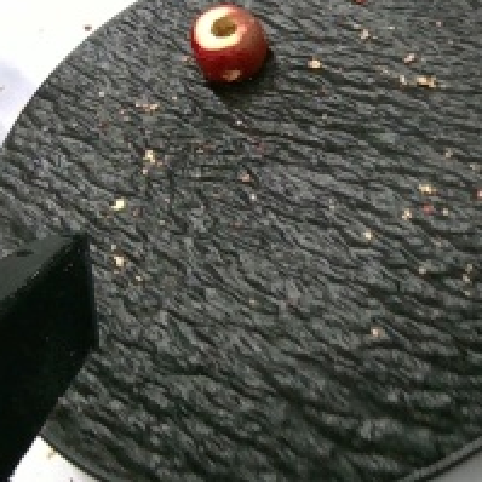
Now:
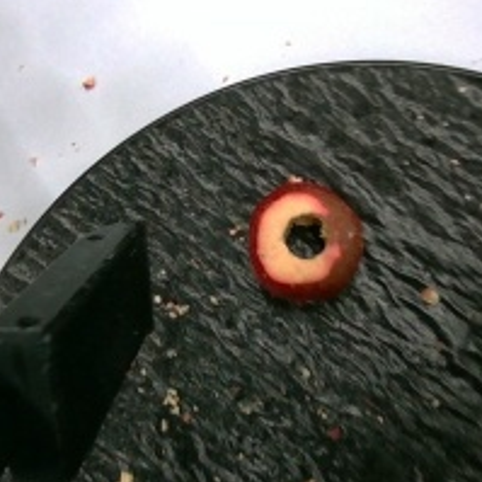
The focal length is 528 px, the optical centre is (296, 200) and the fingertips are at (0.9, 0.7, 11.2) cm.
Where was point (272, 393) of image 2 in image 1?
[217, 140]
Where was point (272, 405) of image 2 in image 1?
[218, 146]
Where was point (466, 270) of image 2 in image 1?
[335, 45]
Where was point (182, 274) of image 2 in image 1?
[153, 86]
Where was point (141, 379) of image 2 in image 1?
[128, 148]
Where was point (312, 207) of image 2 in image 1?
[227, 9]
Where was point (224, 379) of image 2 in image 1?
[185, 137]
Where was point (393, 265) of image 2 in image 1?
[291, 53]
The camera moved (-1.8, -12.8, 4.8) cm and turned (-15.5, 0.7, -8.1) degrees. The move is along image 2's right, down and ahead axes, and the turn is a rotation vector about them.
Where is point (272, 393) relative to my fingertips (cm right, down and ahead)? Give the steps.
In image 1: (217, 140)
Lens distortion: small
Corrected for the turn = (217, 140) rotated by (15.5, -0.7, 8.1) degrees = (225, -25)
Shift in y = -25 - 393 = -418 px
Pixels from centre = -25 - 200 = -225 px
Depth = (focal length × move down - pixels from centre × move ahead) / shift = (528 × (-12.8) - (-225) × 4.8) / (-418) = (-6758.4 - (-1080)) / (-418) = -5678.4 / (-418) = 13.6 cm
Right of the camera = (x - centre x) × depth / focal length = (272 - 296) × 13.6 / 528 = -0.6 cm
Down from the camera = (y - centre y) × depth / focal length = (393 - 200) × 13.6 / 528 = 5.0 cm
From the fingertips = (right, down, depth) - fingertips = (-0.6, 5.0, 13.6) - (0.9, 0.7, 11.2) = (-1.5, 4.3, 2.4) cm
Would closing now pinch that exact spot? no
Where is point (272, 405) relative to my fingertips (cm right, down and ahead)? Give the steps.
In image 1: (218, 146)
Lens distortion: small
Corrected for the turn = (218, 146) rotated by (15.5, -0.7, 8.1) degrees = (225, -18)
Shift in y = -18 - 405 = -423 px
Pixels from centre = -18 - 200 = -218 px
Depth = (focal length × move down - pixels from centre × move ahead) / shift = (528 × (-12.8) - (-218) × 4.8) / (-423) = (-6758.4 - (-1046.4)) / (-423) = -5712 / (-423) = 13.5 cm
Right of the camera = (x - centre x) × depth / focal length = (272 - 296) × 13.5 / 528 = -0.6 cm
Down from the camera = (y - centre y) × depth / focal length = (405 - 200) × 13.5 / 528 = 5.2 cm
From the fingertips = (right, down, depth) - fingertips = (-0.6, 5.2, 13.5) - (0.9, 0.7, 11.2) = (-1.5, 4.5, 2.3) cm
Would closing now pinch that exact spot? no
